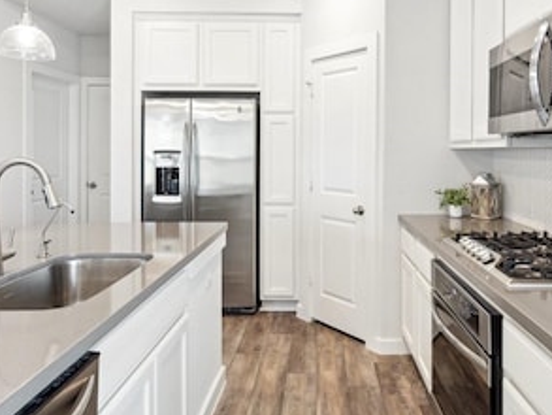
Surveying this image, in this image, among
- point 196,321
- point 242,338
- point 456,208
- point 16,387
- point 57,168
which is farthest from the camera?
point 57,168

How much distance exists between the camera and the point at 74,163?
232 inches

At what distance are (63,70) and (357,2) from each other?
3.39 meters

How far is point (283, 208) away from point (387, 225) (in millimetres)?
1125

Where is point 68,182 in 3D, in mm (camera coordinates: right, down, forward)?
(-2205, -306, 5813)

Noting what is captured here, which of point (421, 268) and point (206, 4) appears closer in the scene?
point (421, 268)

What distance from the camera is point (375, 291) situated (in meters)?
3.44

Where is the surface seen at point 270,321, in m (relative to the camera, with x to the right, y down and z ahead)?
(-0.02, 0.87, 4.14)

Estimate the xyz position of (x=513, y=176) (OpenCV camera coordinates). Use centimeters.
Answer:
(142, -19, 296)

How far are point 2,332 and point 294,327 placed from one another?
3.00 metres

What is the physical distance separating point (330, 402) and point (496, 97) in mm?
1738

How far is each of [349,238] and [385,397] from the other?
1178 mm

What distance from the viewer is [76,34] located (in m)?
5.75

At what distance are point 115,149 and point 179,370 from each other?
8.81ft

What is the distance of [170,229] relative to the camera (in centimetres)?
269

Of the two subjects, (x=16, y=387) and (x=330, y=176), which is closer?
(x=16, y=387)

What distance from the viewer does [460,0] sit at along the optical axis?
2.89 metres

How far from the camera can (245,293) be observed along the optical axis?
170 inches

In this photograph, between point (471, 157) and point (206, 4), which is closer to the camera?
point (471, 157)

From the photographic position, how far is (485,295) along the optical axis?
158cm

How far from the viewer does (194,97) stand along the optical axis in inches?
166

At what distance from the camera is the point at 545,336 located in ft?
3.88

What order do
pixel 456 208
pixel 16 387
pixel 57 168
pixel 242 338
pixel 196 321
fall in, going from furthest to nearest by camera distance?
pixel 57 168
pixel 242 338
pixel 456 208
pixel 196 321
pixel 16 387
